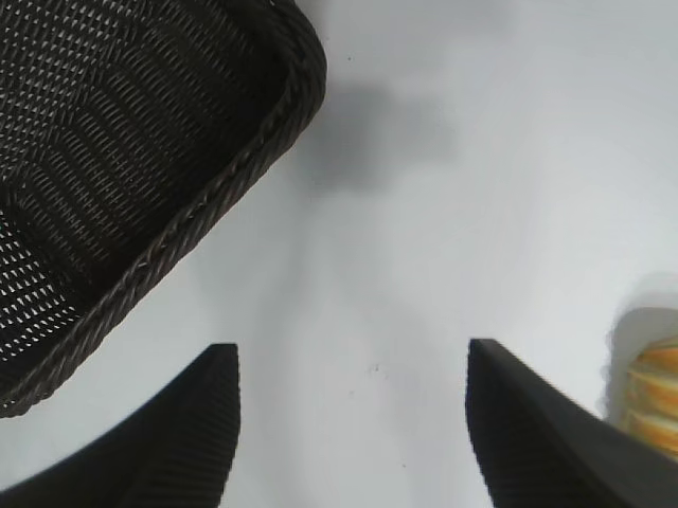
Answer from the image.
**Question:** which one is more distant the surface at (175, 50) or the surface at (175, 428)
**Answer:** the surface at (175, 50)

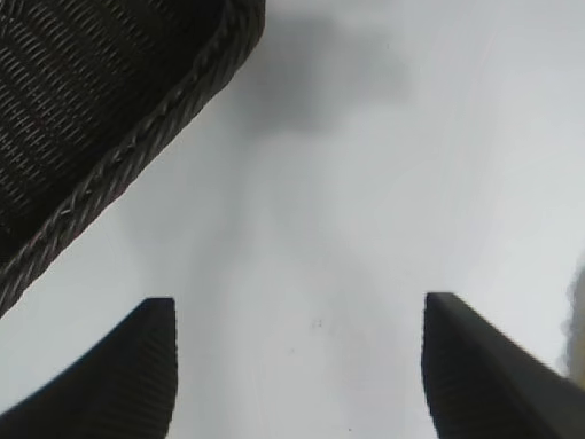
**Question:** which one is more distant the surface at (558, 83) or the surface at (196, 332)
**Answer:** the surface at (196, 332)

